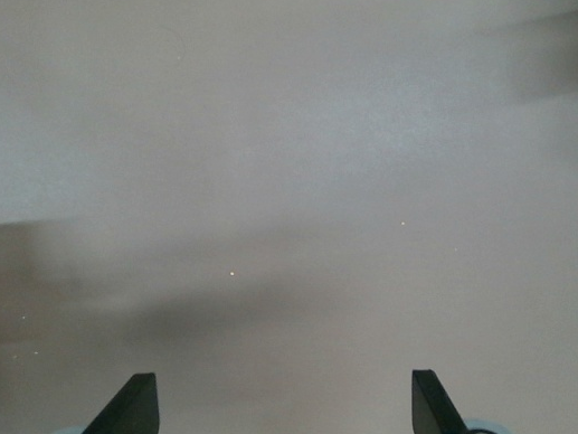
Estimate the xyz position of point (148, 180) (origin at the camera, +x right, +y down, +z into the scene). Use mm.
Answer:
(-192, -50, 604)

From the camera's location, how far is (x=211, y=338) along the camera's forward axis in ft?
2.03

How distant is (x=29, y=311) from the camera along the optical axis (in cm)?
63.8

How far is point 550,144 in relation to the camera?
21.80 inches

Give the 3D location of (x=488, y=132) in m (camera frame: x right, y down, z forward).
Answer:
(0.264, -0.112, 0.559)

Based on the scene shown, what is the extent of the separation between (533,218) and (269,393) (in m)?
0.44

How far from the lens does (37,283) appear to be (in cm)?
63.3

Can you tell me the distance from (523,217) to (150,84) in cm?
53.4

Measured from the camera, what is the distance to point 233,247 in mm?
604

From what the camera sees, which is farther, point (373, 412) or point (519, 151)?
point (373, 412)

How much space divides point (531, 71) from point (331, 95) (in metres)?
0.26

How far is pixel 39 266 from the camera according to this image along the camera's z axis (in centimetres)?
63.0

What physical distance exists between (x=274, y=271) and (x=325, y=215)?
0.10 meters

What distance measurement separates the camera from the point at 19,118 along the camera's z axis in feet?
2.01

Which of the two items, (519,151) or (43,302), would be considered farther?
(43,302)

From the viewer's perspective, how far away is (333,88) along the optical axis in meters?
0.57

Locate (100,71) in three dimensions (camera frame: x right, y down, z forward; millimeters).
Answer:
(-253, -196, 595)

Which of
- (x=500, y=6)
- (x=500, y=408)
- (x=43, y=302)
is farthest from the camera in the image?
(x=43, y=302)

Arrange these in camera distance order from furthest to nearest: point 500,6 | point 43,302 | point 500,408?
point 43,302 > point 500,408 > point 500,6

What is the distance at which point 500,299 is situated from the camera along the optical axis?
1.900 feet

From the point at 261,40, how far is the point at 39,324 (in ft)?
1.67

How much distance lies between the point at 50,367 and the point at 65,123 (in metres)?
0.35
